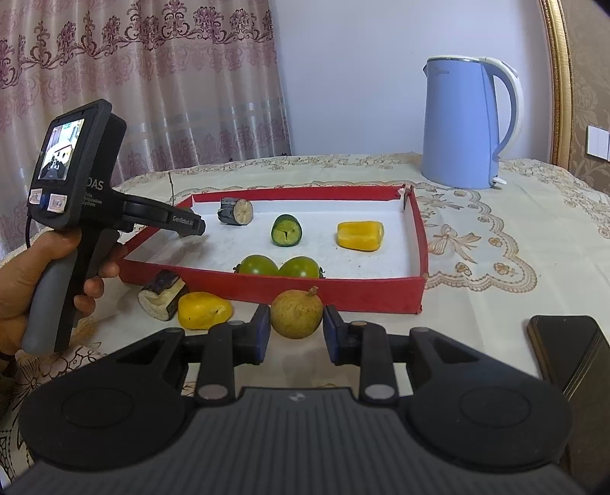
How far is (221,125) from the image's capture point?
3.901 ft

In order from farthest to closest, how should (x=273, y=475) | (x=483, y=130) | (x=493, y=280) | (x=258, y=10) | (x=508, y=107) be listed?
(x=258, y=10), (x=508, y=107), (x=483, y=130), (x=493, y=280), (x=273, y=475)

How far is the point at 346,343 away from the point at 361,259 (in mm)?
187

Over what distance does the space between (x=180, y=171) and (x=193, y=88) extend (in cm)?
49.7

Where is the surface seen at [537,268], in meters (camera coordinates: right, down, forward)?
(0.247, 0.027, 0.212)

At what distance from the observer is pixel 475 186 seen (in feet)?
1.353

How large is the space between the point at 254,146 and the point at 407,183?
1.075 m

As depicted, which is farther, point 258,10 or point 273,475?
point 258,10

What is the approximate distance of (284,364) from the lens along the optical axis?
0.569ft

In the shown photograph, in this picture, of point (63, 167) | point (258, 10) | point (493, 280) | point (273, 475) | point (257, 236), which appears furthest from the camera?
point (258, 10)

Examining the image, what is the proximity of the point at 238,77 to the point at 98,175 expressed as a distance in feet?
4.187

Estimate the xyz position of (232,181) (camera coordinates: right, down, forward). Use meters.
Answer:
(-0.135, -0.127, 0.584)

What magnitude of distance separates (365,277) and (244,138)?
48.75 inches

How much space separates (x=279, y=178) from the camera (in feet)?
1.809

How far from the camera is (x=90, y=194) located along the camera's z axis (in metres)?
0.150

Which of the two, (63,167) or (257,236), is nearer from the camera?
(63,167)

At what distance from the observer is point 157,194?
58.7 centimetres

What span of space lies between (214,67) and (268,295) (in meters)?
1.217

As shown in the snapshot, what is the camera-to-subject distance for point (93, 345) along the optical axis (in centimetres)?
19.2

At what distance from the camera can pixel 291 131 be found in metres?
1.426

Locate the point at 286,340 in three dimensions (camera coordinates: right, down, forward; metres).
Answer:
(-0.007, 0.070, 0.193)

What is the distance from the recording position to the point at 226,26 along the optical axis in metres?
1.046
